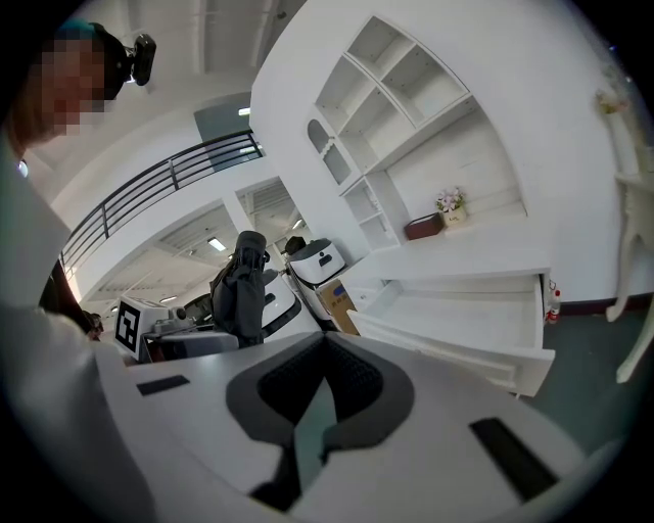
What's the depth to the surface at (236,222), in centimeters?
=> That's 205.6 cm.
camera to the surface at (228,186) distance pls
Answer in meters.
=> It's 2.039 m away.
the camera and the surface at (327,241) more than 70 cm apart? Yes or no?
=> yes
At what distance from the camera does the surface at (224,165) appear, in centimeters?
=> Around 224.1 cm.
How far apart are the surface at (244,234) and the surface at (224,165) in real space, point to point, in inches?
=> Close to 123.7 in.
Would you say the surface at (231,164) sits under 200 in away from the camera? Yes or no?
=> yes
